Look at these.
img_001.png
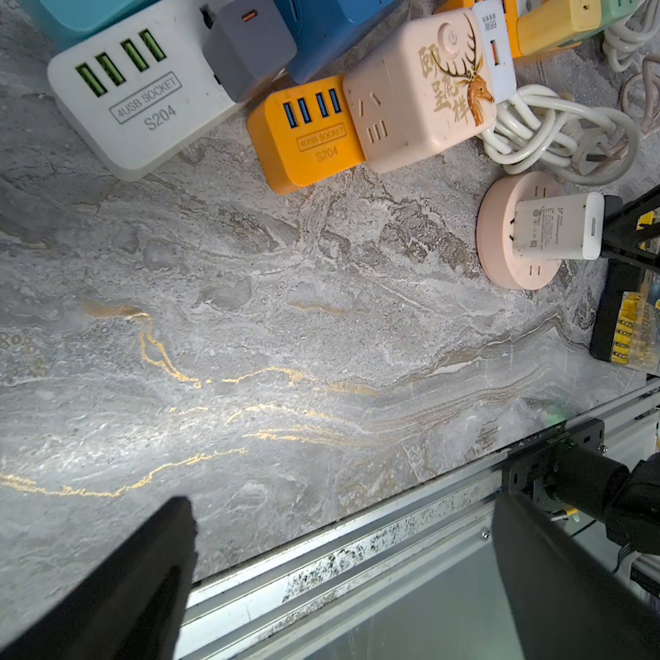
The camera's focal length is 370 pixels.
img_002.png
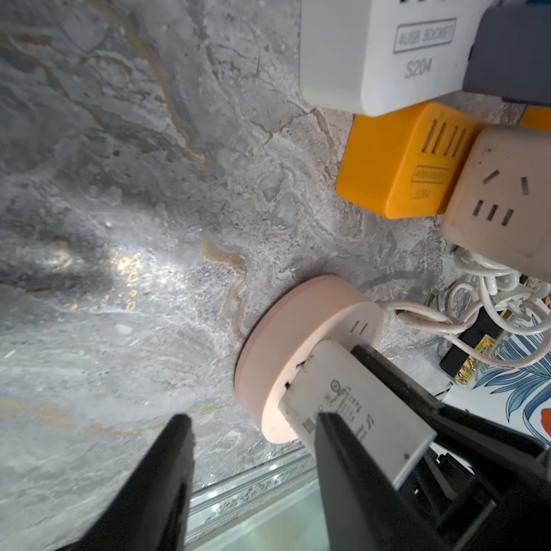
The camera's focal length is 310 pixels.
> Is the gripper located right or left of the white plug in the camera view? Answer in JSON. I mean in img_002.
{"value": "left"}
